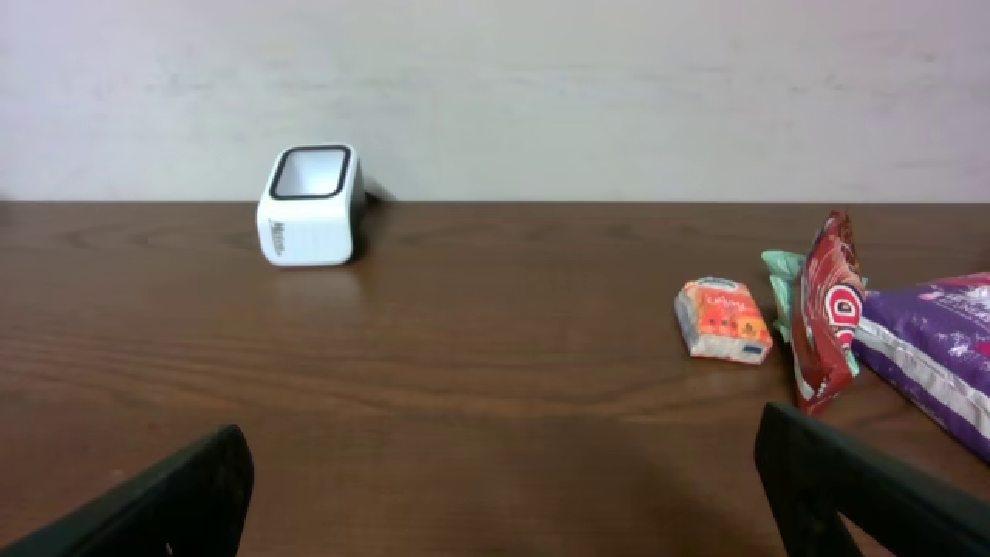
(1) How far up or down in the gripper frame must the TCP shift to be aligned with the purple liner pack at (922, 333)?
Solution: down 3.4 inches
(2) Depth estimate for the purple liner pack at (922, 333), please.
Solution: 12.0 inches
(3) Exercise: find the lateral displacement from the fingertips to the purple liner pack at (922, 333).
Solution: right 10.4 inches
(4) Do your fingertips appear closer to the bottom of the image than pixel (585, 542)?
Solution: no
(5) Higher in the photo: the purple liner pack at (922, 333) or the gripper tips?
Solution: the purple liner pack at (922, 333)
